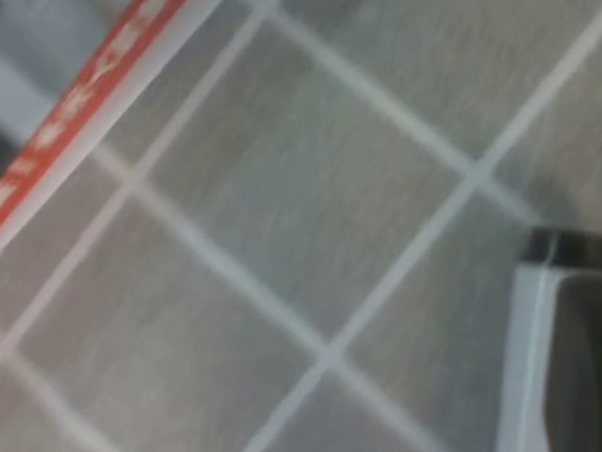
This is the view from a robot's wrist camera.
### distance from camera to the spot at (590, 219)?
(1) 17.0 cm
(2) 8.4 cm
(1)

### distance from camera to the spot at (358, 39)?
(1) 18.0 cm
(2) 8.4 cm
(1)

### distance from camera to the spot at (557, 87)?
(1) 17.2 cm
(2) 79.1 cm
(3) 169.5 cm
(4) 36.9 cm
(1)

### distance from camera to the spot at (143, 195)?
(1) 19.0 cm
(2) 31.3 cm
(1)

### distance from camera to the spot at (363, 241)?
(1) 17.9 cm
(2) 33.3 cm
(1)

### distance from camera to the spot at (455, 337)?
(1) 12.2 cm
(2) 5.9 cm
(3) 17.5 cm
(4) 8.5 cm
(3)

